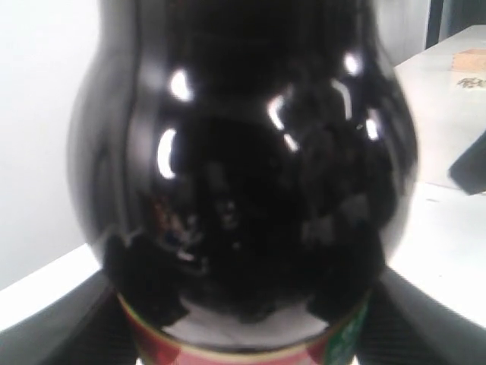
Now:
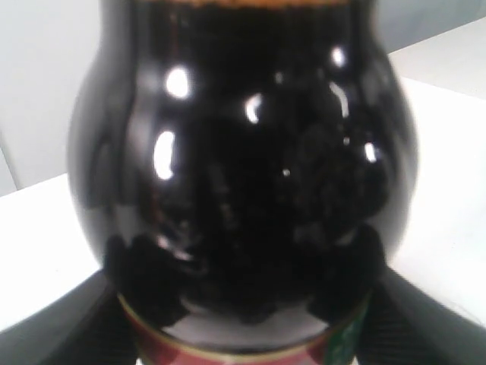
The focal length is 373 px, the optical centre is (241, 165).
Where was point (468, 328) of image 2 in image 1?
on the gripper
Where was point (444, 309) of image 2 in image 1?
on the gripper
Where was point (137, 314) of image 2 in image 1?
on the gripper
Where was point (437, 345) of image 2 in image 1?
on the gripper
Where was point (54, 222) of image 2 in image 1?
out of view
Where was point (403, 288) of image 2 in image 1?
on the gripper
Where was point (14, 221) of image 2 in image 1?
out of view
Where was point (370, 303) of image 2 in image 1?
on the gripper
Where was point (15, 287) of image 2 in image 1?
out of view
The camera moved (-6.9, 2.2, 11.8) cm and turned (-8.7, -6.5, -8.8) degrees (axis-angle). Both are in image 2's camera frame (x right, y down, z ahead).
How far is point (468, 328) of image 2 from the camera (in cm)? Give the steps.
Match in image 1: it moves with the camera, so can't triangulate
Depth by eye ≈ 7.1 cm
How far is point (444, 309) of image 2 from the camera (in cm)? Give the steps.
Match in image 1: it moves with the camera, so can't triangulate
Depth by eye ≈ 7.7 cm
